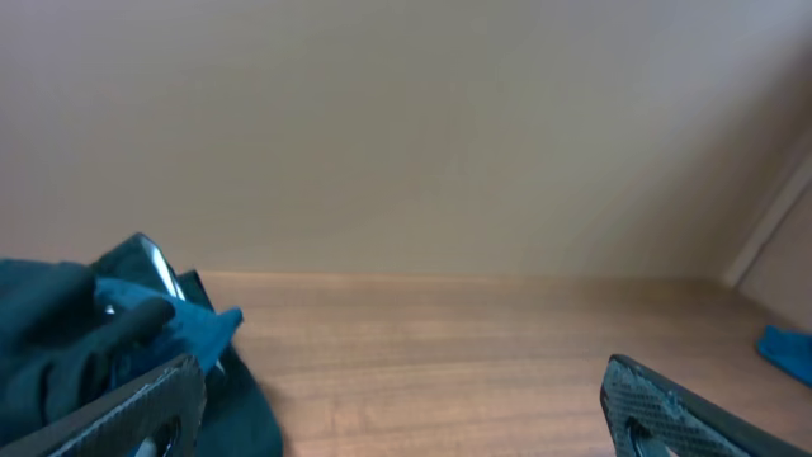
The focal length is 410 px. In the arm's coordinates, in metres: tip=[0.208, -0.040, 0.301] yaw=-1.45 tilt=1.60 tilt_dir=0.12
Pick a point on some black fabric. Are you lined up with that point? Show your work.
Black fabric: at (64, 338)
Where the gripper would land if lowered vertically: below the image
Gap right in the image ≈ -0.225 m
Gap up in the image ≈ 0.165 m
Image right, in the arm's axes = (cos(yaw), sin(yaw)) = (cos(-1.45), sin(-1.45)) = (0.121, -0.993)
Image up, in the arm's axes = (-sin(yaw), cos(yaw)) = (0.993, 0.121)
Move = gap right × image right + gap up × image up = -0.225 × (0.121, -0.993) + 0.165 × (0.993, 0.121) = (0.137, 0.243) m
New position = tip + move = (0.208, -0.040) + (0.137, 0.243) = (0.345, 0.203) m
Length of the move = √(0.137² + 0.243²) = 0.279 m
Lined up (within 0.02 m)? 0.279 ≥ 0.02, so no
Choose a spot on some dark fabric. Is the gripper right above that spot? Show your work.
Dark fabric: at (241, 432)
Where the gripper would land if lowered vertically: below the image
Gap right in the image ≈ -0.104 m
Gap up in the image ≈ 0.190 m
Image right, in the arm's axes = (cos(yaw), sin(yaw)) = (cos(-1.45), sin(-1.45)) = (0.121, -0.993)
Image up, in the arm's axes = (-sin(yaw), cos(yaw)) = (0.993, 0.121)
Move = gap right × image right + gap up × image up = -0.104 × (0.121, -0.993) + 0.190 × (0.993, 0.121) = (0.176, 0.126) m
New position = tip + move = (0.208, -0.040) + (0.176, 0.126) = (0.384, 0.086) m
Length of the move = √(0.176² + 0.126²) = 0.216 m
Lined up (within 0.02 m)? 0.216 ≥ 0.02, so no
